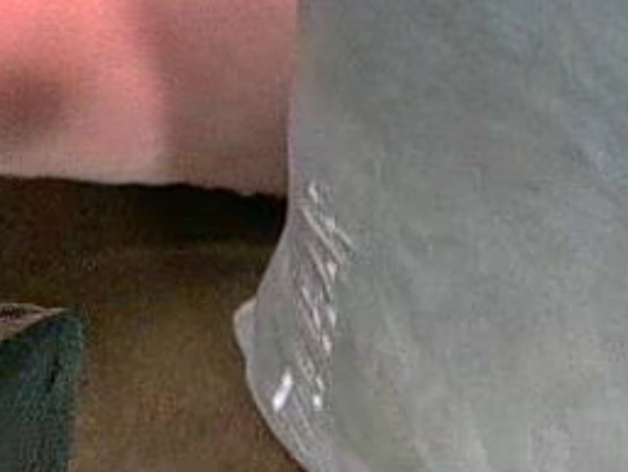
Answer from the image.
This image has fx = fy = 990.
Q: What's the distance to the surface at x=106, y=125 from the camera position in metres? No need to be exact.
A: 0.33m
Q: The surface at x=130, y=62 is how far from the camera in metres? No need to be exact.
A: 0.33m
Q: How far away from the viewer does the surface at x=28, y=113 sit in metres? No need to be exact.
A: 0.33m
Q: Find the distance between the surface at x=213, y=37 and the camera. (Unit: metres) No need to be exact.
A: 0.33m
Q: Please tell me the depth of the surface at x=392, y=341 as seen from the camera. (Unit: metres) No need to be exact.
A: 0.23m
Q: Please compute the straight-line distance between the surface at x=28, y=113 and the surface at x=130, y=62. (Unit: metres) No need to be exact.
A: 0.04m
